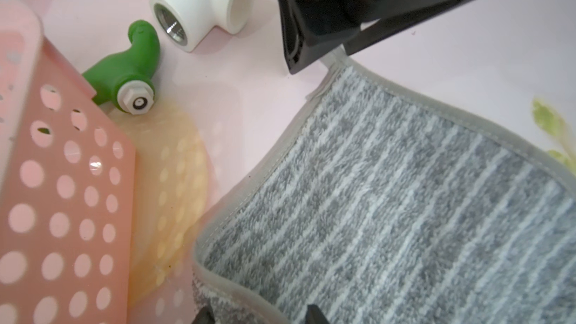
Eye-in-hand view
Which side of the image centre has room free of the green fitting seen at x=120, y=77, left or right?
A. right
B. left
A. right
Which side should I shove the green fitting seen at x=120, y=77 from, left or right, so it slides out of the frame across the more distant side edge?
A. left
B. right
A. left
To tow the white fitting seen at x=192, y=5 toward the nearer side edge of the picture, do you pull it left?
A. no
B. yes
B. yes
